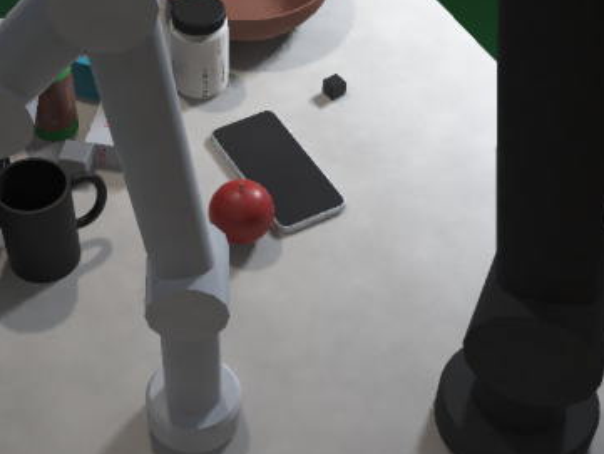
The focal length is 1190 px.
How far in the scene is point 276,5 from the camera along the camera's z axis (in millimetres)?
1376

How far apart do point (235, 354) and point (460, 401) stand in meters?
0.204

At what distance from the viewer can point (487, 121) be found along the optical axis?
1265 millimetres

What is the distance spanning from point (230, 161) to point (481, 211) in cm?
25.4

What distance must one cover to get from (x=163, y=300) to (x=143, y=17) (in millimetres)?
249

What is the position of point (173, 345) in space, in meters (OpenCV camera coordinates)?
(-0.098, 0.091, 0.898)

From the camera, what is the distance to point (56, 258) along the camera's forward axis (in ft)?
3.532

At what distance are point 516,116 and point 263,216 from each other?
1.318 ft

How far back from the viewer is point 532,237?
805 mm

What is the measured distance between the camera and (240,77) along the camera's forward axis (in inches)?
51.08

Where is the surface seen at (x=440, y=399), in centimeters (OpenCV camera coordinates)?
(11.5, 14.3, 99.0)

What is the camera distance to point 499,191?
31.99 inches

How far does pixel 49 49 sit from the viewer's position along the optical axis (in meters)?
0.687

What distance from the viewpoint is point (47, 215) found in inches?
40.65

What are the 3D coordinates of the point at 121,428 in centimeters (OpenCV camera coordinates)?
(-15.3, 17.1, 99.4)

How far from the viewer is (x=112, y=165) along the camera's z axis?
3.937 feet
